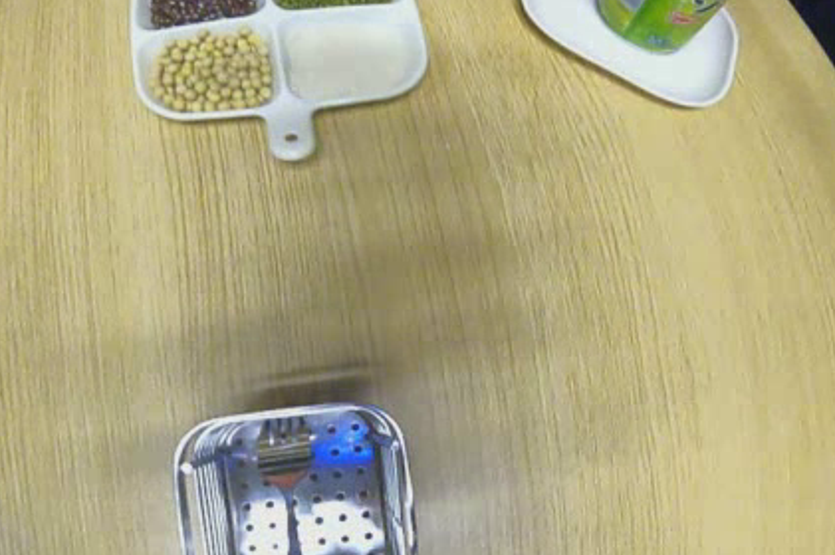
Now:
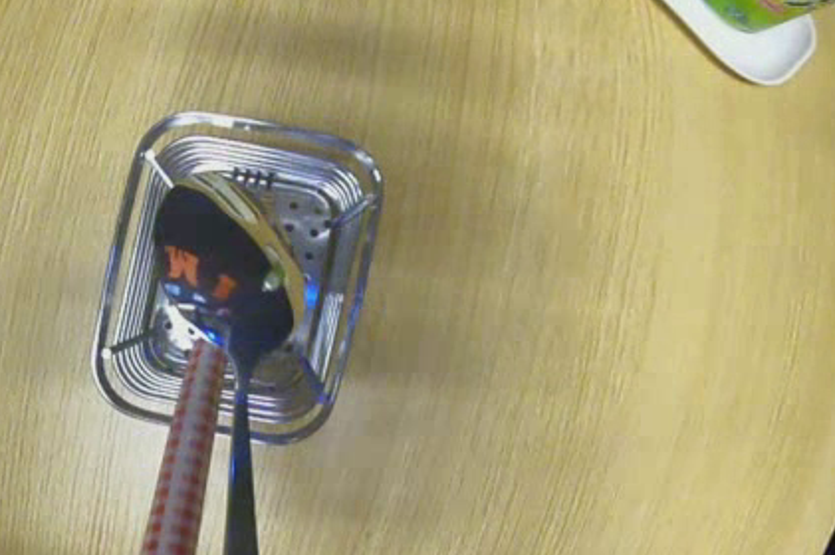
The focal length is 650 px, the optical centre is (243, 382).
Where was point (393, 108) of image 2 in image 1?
[388, 294]
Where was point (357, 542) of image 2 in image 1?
out of view
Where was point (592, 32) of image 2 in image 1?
[534, 134]
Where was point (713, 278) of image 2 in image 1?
[738, 328]
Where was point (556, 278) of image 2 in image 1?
[597, 397]
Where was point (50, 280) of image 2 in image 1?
[147, 543]
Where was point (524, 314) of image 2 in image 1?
[581, 441]
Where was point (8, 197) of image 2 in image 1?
[78, 477]
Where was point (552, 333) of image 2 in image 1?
[612, 448]
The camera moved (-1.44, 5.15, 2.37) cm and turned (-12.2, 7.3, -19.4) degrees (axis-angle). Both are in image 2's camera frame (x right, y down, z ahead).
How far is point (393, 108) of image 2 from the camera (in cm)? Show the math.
Same point in image 1: (388, 294)
Lens distortion: too large to triangulate
Depth ≈ 26.2 cm
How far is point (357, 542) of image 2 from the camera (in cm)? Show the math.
Same point in image 1: out of view, so can't triangulate
Depth ≈ 29.6 cm
